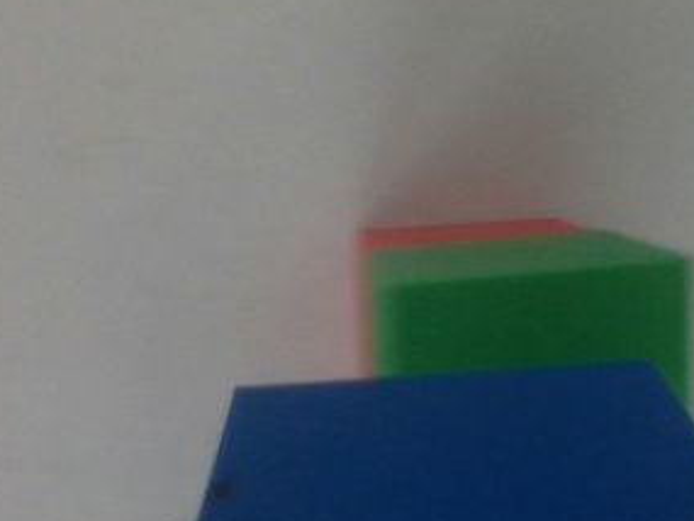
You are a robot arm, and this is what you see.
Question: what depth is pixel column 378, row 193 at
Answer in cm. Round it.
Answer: Depth: 26 cm.

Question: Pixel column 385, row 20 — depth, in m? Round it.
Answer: I'd estimate 0.25 m.

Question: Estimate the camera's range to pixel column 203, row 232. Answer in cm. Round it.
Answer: Pixel column 203, row 232 sits about 26 cm away.

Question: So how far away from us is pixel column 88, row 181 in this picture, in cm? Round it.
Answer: About 25 cm from the camera.

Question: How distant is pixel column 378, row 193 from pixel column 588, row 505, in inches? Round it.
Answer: Estimated: 6 in.

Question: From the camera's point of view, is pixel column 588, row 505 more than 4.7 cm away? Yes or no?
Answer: Yes.

